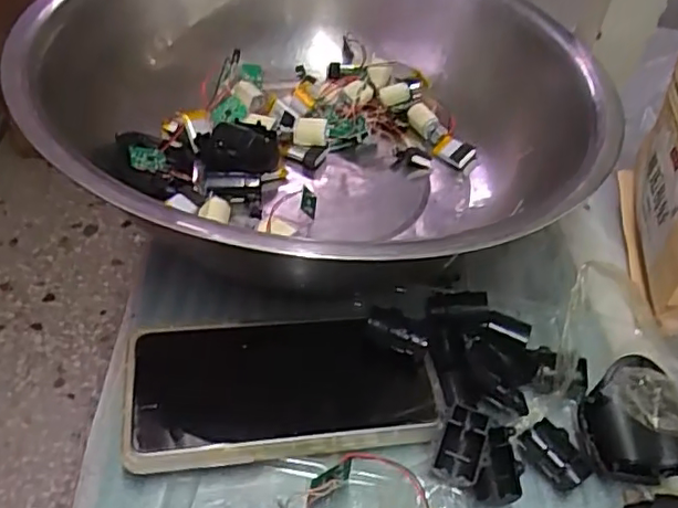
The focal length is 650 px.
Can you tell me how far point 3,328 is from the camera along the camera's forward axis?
1249mm

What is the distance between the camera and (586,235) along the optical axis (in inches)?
19.41

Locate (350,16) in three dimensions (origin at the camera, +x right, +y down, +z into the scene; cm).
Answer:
(1.0, -21.6, 58.4)

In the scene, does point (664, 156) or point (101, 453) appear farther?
point (664, 156)

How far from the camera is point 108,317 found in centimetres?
129.9

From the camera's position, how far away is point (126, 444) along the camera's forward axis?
12.38 inches

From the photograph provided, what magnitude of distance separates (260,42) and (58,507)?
829mm

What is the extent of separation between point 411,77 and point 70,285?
1025mm

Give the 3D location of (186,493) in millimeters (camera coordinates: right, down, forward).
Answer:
(-75, 118, 321)

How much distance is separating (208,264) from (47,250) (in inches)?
45.68

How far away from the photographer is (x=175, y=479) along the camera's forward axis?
323 mm

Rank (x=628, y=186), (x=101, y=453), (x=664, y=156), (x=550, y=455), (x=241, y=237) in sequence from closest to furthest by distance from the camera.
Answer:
(x=241, y=237)
(x=101, y=453)
(x=550, y=455)
(x=664, y=156)
(x=628, y=186)

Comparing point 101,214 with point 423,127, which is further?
point 101,214

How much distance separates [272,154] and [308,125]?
0.05 meters

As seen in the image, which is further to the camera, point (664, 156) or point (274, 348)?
point (664, 156)

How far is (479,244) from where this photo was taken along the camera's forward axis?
30.0 cm

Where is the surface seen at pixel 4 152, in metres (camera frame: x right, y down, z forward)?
(-0.800, -0.243, 1.569)

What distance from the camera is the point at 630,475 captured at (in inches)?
13.14

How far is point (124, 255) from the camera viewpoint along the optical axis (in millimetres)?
1426

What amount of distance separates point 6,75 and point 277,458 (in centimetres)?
25.6

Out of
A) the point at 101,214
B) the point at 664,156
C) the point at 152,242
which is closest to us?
the point at 152,242

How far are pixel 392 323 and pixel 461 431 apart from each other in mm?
74

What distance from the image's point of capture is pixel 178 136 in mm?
493
